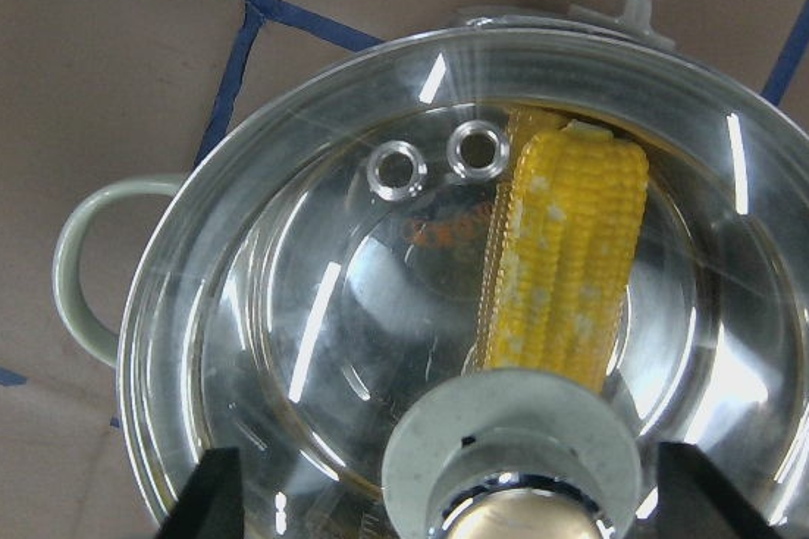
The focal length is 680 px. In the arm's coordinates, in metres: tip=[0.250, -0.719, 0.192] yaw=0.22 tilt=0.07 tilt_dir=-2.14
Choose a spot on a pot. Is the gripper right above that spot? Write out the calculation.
Pot: at (304, 301)
Going straight down, the gripper lands at: (441, 414)
Offset right in the picture ≈ -0.060 m
Offset up in the picture ≈ -0.005 m (measured in the arm's xy plane; from this camera angle, the point appears above the landing spot)
Picture right, in the arm's axes = (cos(yaw), sin(yaw)) = (cos(0.22), sin(0.22)) = (0.976, 0.218)
Picture up, in the arm's axes = (-sin(yaw), cos(yaw)) = (-0.218, 0.976)
Move = offset right · picture right + offset up · picture up = -0.060 · (0.976, 0.218) + (-0.005) · (-0.218, 0.976) = (-0.057, -0.018) m
New position = tip + move = (0.250, -0.719) + (-0.057, -0.018) = (0.193, -0.737) m
Distance to move = √((-0.057)² + (-0.018)²) = 0.060 m
Lined up (within 0.02 m)? 0.060 ≥ 0.02, so no
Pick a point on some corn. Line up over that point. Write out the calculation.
Corn: at (558, 268)
Going straight down, the gripper lands at: (441, 414)
Offset right in the picture ≈ 0.044 m
Offset up in the picture ≈ 0.023 m
Picture right, in the arm's axes = (cos(yaw), sin(yaw)) = (cos(0.22), sin(0.22)) = (0.976, 0.218)
Picture up, in the arm's axes = (-sin(yaw), cos(yaw)) = (-0.218, 0.976)
Move = offset right · picture right + offset up · picture up = 0.044 · (0.976, 0.218) + 0.023 · (-0.218, 0.976) = (0.038, 0.032) m
New position = tip + move = (0.250, -0.719) + (0.038, 0.032) = (0.288, -0.687) m
Distance to move = √(0.038² + 0.032²) = 0.050 m
Lined up before moving (within 0.02 m)? 0.050 ≥ 0.02, so no
